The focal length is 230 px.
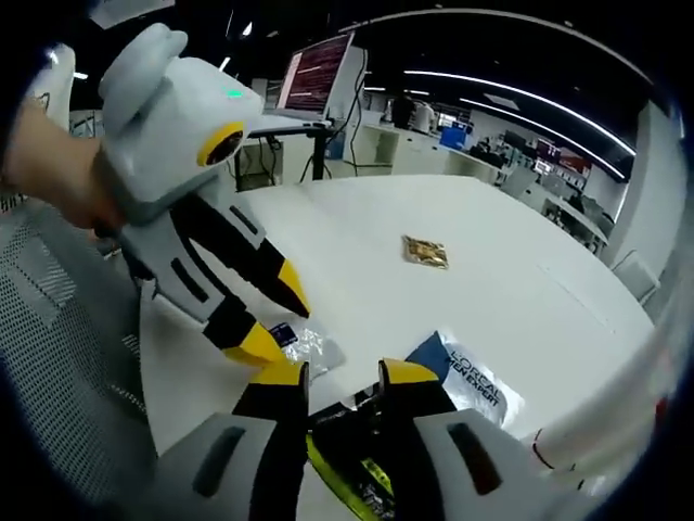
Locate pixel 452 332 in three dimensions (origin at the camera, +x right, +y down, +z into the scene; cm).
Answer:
(10.6, 6.9, 19.8)

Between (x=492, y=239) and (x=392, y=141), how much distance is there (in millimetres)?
3549

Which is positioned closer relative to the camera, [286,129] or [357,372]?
[357,372]

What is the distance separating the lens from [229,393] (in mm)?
130

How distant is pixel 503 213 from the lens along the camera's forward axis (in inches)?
21.46

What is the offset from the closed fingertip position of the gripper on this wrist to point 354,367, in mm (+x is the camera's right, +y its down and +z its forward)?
(-3, 26, 36)

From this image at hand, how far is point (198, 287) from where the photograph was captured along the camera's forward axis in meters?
0.099

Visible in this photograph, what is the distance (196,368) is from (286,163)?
6.739 ft

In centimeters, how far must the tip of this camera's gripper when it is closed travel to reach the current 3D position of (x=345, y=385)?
4.3

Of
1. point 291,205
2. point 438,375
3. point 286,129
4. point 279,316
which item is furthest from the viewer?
point 286,129

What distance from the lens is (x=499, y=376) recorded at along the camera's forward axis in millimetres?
156

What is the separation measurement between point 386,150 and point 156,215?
3957 mm

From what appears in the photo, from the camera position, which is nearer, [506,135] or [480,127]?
[506,135]

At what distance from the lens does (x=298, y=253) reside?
27.4cm

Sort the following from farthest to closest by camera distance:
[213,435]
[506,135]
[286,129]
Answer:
[506,135], [286,129], [213,435]

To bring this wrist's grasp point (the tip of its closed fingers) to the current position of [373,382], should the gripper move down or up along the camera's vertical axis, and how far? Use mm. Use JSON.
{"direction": "down", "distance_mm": 36}

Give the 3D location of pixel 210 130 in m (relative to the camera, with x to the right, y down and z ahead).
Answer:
(-0.049, -0.048, 0.064)

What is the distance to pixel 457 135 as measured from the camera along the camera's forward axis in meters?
2.186

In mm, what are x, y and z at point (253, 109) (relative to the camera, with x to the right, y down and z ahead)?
(-40, -67, 79)

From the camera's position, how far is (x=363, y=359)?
16.9cm

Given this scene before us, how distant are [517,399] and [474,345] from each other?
7.5 cm

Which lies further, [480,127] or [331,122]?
[480,127]

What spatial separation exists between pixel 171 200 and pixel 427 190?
23.09 inches

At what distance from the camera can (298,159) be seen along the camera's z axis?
192.4 cm

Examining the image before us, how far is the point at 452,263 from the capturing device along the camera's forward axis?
0.295 meters

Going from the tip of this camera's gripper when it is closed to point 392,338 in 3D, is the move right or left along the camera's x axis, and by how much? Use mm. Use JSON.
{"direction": "right", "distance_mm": 31}

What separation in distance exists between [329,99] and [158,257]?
491 mm
